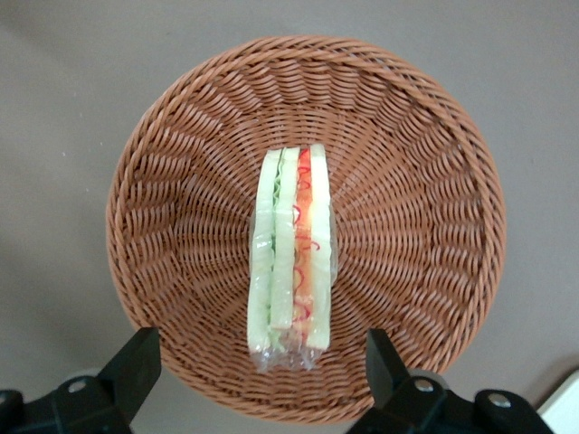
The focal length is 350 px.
- Taking 64cm as the threshold, is the surface at (513, 318) beyond it from the camera? Yes or no?
- No.
- Tell me if the surface at (187, 200) is nearer to the camera than 10cm. Yes or no?
- No.
- For the log: distance between the surface at (187, 200) and the surface at (322, 119)?
- They're about 13.1cm apart.
